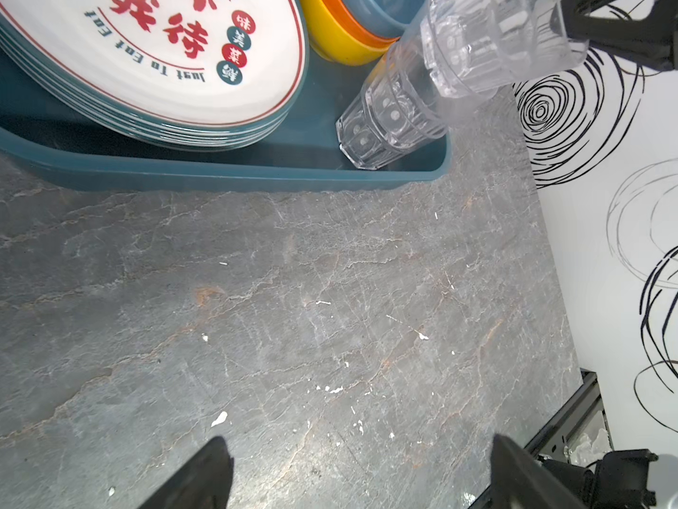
Input: gripper has to go left to reach the nested tumblers located at <383, 121>? Return JSON.
Output: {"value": false}
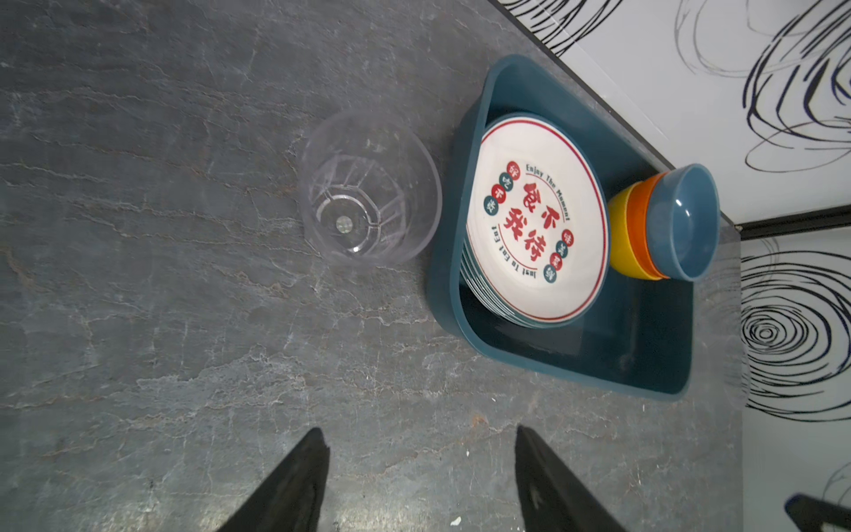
Input: gripper has to go left to reach the plastic bin located at <449, 276>? Return JSON.
Output: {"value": false}
